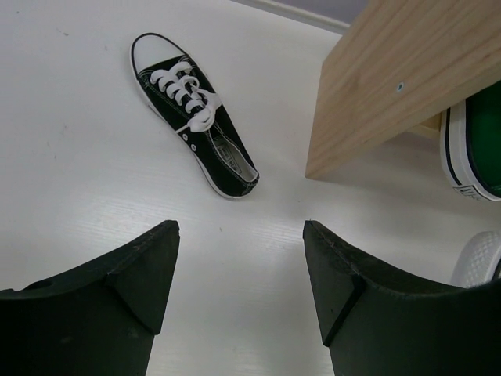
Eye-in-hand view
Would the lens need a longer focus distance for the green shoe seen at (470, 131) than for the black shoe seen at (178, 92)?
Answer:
No.
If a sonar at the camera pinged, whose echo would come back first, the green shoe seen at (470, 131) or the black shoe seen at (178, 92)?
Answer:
The green shoe.
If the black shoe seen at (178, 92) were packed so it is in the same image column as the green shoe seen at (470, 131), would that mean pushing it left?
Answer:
No.
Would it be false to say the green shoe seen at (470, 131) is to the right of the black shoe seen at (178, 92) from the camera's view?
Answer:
No.
